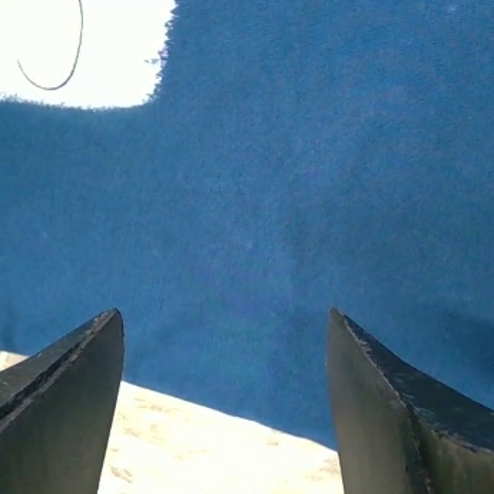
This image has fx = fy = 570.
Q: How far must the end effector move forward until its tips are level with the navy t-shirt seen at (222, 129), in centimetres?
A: 9.0cm
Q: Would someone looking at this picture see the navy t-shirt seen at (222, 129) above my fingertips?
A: yes
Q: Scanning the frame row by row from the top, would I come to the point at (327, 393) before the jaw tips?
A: no
